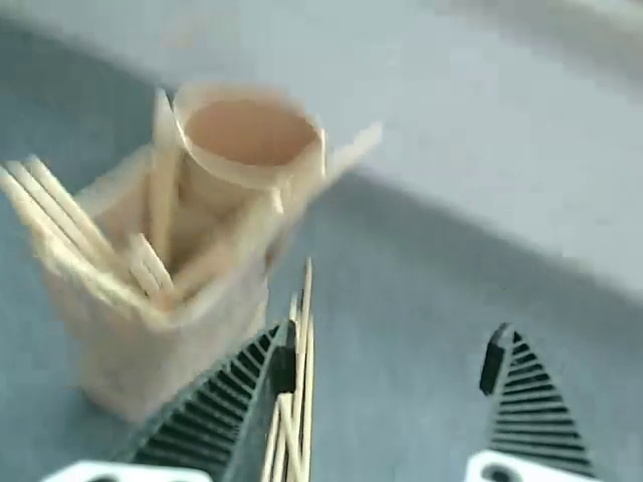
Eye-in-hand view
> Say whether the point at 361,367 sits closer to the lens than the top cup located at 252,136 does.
no
